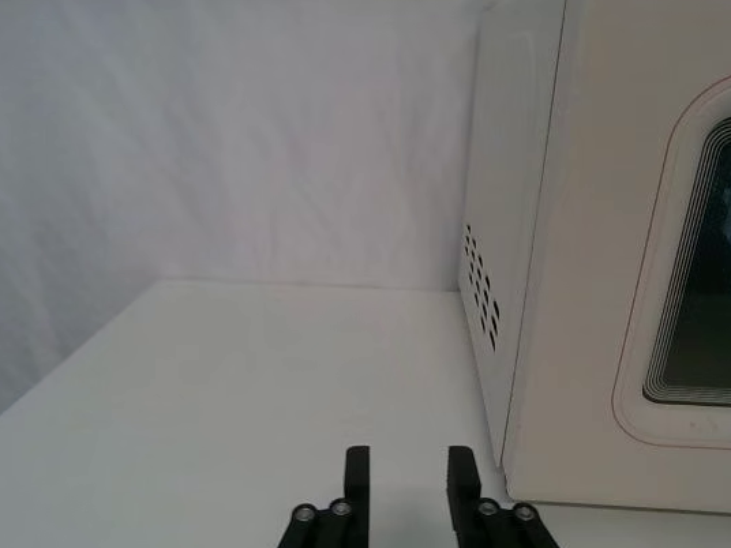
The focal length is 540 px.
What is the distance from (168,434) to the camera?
1.065ft

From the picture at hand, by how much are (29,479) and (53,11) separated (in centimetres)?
38.7

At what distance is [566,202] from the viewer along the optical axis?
0.200m

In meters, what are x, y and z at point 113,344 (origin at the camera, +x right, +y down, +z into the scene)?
(-0.195, 0.055, 0.421)

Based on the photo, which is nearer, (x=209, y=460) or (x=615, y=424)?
(x=615, y=424)

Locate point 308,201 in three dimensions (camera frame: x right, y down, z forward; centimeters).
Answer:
(-5.3, -6.9, 51.4)

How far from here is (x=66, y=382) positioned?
0.369 metres

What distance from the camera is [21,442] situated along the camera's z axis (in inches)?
12.29

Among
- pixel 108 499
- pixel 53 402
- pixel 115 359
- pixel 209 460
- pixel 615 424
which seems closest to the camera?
pixel 615 424

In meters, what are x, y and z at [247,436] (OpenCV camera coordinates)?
(-0.071, 0.098, 0.325)

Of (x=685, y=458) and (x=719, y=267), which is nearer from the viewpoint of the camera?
(x=719, y=267)

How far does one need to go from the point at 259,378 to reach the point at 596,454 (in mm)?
228

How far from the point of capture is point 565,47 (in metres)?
0.186

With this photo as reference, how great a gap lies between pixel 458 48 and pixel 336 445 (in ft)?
1.103

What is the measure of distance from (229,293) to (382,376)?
0.199 metres

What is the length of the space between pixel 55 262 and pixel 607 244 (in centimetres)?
53.7

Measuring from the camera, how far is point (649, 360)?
225 mm

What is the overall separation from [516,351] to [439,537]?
0.098m

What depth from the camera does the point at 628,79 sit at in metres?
0.183

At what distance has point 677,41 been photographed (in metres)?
0.177

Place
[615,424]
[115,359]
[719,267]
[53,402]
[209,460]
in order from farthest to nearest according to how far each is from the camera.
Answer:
[115,359] > [53,402] > [209,460] > [615,424] > [719,267]

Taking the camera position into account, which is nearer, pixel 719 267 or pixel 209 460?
pixel 719 267

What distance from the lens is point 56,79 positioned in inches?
19.13
